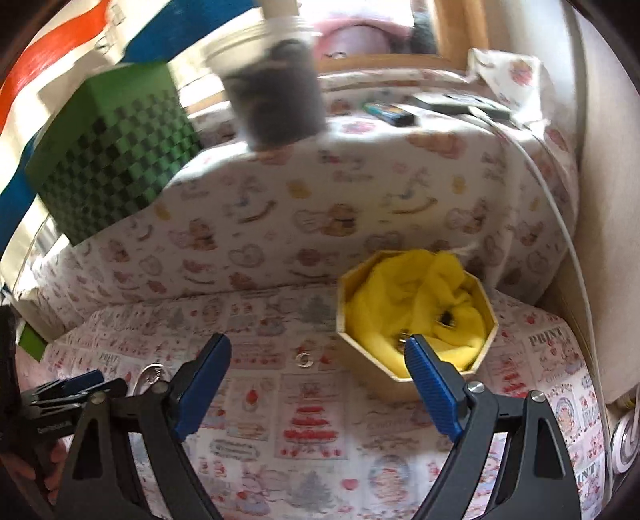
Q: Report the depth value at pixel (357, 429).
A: 14.5cm
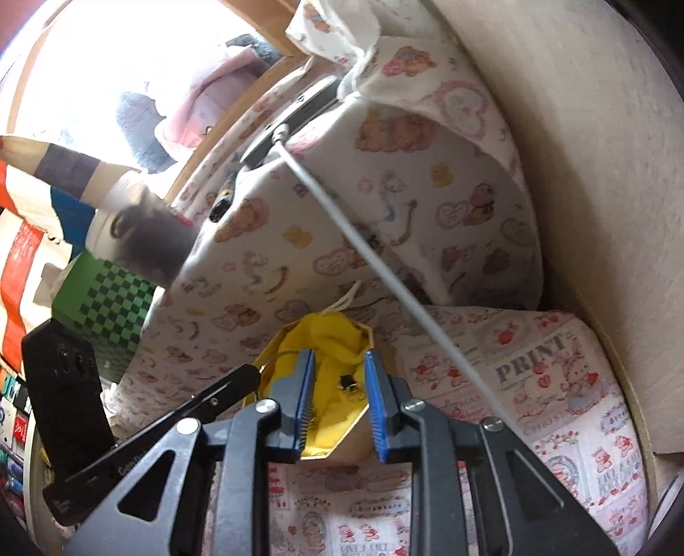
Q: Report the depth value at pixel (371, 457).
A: 15.6cm
